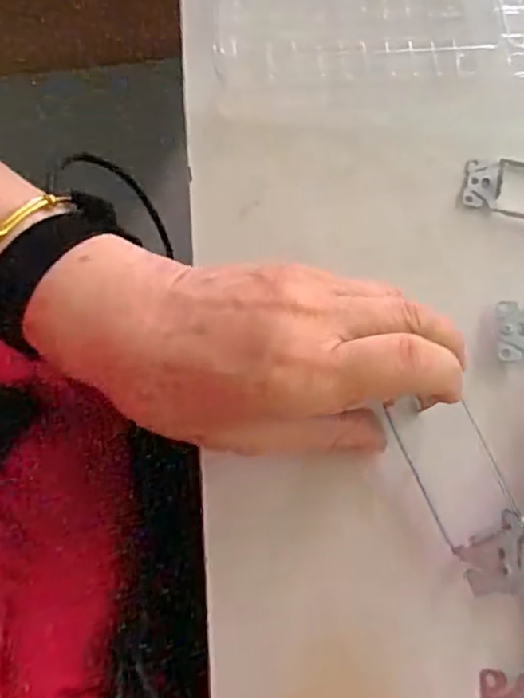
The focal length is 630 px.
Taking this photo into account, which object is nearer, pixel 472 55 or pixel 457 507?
pixel 457 507

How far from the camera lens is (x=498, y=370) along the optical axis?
310 mm

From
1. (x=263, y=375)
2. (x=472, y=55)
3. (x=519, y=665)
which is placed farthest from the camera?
(x=472, y=55)

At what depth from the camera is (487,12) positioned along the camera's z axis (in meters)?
0.360

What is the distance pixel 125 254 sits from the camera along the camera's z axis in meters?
0.282

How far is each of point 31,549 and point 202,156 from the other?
0.712ft

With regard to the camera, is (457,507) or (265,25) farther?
(265,25)

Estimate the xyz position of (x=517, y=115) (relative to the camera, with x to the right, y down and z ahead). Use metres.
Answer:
(0.152, -0.140, 0.342)

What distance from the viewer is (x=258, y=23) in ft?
1.227

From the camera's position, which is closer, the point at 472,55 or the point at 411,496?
the point at 411,496

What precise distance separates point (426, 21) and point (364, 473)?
0.909 ft

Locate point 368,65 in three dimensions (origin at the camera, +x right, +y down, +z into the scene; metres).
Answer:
(0.063, -0.175, 0.361)

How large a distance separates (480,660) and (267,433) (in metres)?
0.131

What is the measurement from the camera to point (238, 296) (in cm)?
25.7

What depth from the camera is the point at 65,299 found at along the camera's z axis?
27.1 centimetres

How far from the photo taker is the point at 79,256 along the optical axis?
278 millimetres

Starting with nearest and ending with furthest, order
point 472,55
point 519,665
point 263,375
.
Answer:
point 263,375 < point 519,665 < point 472,55

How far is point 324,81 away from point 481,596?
11.35 inches

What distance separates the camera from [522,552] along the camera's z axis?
27.8 centimetres

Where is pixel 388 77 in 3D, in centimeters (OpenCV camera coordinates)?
(7.5, -16.6, 35.7)

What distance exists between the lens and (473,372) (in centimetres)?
31.2

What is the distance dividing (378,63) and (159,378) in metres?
0.235

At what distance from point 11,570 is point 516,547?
242 mm
